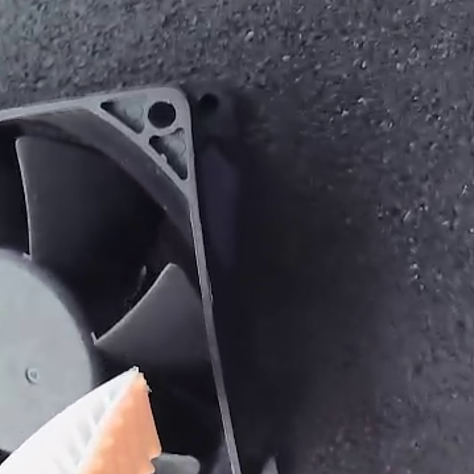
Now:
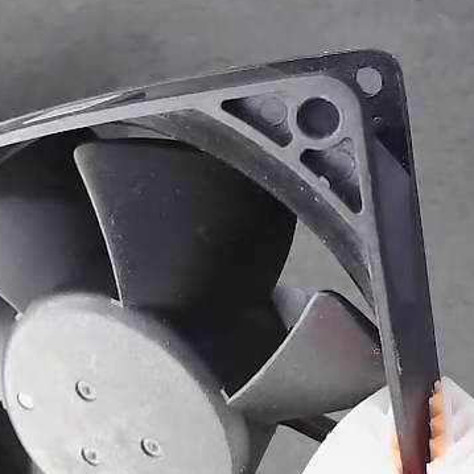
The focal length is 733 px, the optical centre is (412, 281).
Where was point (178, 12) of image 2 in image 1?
out of view
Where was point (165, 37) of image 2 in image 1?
out of view
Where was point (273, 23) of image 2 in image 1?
out of view
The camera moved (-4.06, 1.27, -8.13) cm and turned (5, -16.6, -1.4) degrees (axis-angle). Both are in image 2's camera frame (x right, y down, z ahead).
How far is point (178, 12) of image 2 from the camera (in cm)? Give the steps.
Same point in image 1: out of view, so can't triangulate
Depth by eye ≈ 23.8 cm
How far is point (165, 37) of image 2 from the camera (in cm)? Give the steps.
Same point in image 1: out of view, so can't triangulate
Depth by eye ≈ 24.1 cm
